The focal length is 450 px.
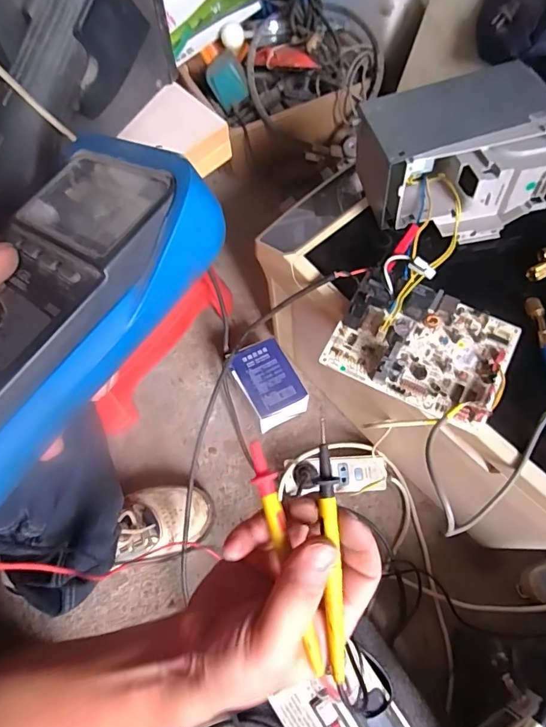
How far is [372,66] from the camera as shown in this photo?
34.78 inches

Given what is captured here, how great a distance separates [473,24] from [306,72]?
28.8cm

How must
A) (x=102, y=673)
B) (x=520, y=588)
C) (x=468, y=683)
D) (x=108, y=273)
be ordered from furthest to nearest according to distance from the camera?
(x=520, y=588) → (x=468, y=683) → (x=102, y=673) → (x=108, y=273)

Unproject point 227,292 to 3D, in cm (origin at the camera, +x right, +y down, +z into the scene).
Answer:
(-8.5, -13.0, 84.1)

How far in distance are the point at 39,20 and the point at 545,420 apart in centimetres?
47.3

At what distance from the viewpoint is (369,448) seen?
2.268ft

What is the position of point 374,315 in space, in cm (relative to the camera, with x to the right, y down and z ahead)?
(10.3, -4.8, 46.3)

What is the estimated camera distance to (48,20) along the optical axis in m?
0.26

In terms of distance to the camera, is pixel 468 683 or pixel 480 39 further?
pixel 480 39

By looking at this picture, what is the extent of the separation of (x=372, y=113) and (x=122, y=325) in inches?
16.90

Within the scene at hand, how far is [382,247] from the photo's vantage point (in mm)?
514

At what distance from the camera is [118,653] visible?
270 mm

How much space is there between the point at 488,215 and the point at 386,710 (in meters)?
0.57

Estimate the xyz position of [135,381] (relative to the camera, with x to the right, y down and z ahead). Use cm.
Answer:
(-20.8, 2.8, 67.8)

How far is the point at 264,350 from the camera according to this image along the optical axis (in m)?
0.70

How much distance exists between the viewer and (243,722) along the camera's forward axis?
0.53 metres

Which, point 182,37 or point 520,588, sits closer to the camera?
point 520,588

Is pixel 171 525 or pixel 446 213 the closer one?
pixel 446 213

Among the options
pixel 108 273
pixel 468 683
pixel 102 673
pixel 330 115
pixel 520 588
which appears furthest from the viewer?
pixel 330 115

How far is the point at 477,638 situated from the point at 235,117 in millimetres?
940

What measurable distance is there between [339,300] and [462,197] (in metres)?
0.17

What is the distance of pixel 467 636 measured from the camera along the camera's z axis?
600 millimetres

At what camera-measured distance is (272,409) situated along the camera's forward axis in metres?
0.66
